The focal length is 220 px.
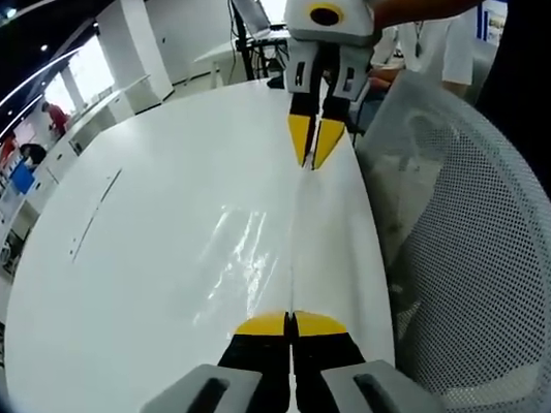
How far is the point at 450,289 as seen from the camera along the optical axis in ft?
0.471

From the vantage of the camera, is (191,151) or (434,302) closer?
(434,302)

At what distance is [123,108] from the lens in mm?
2364

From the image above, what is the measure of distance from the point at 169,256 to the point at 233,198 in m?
0.130

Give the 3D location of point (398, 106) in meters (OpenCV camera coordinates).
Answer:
(0.170, -0.140, 0.248)

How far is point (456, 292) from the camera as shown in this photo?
5.33 inches

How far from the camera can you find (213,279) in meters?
0.250

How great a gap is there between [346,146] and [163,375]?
444 millimetres

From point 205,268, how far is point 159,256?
0.277 ft

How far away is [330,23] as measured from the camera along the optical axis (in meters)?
0.122

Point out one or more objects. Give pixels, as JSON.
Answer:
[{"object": "white mesh chair", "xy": [477, 260]}, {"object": "clear plastic zip bag", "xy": [244, 255]}]

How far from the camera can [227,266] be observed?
0.257m

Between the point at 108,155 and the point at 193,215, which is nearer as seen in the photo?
the point at 193,215

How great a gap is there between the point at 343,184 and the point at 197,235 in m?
0.223

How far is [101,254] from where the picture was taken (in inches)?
12.11

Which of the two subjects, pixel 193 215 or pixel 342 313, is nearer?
pixel 342 313

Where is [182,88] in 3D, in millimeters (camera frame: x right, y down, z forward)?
(-1996, -2496, 3857)

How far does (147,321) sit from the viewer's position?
22.1cm
